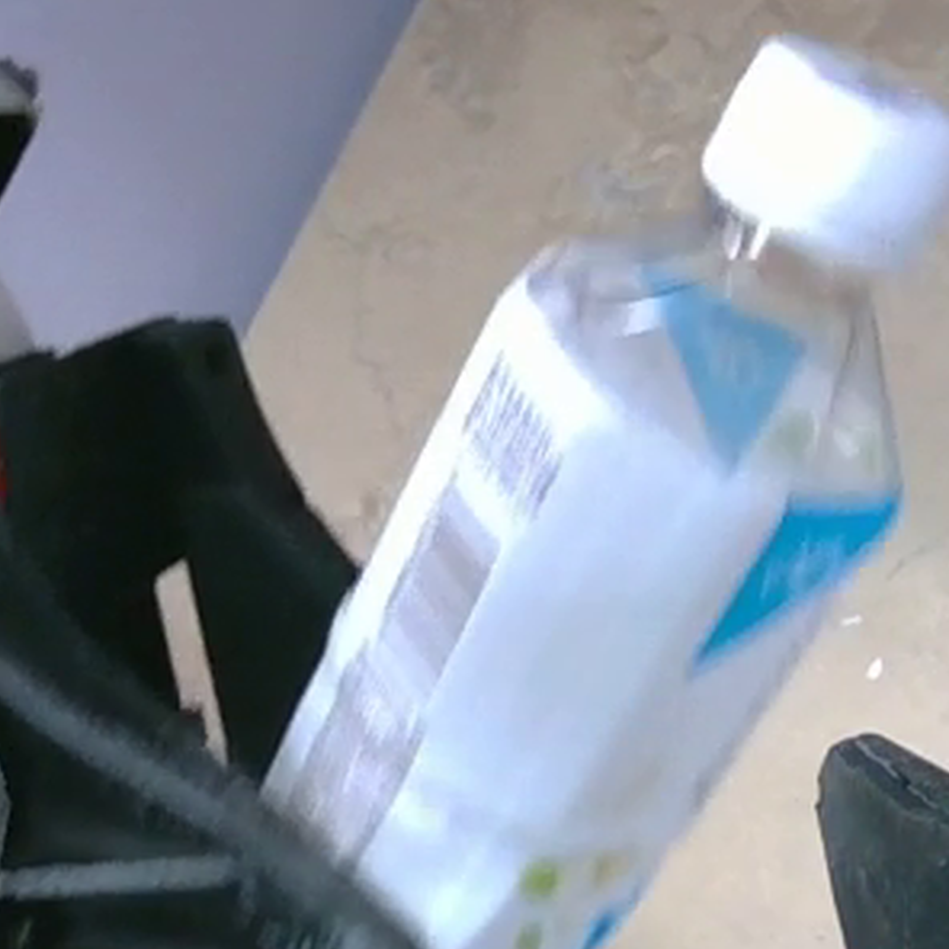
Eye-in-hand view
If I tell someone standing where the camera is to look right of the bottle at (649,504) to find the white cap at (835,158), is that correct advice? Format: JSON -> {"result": "yes"}
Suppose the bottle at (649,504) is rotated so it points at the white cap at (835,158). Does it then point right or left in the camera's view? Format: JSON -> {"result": "right"}
